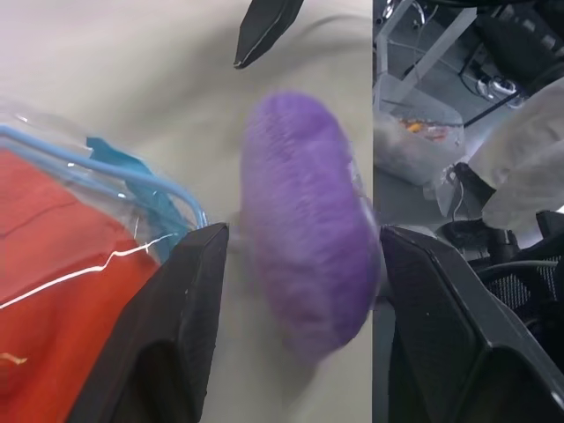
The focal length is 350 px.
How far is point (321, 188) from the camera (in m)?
0.100
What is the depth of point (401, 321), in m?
0.086
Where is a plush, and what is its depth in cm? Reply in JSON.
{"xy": [309, 256], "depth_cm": 9.4}
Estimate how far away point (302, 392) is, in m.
0.150
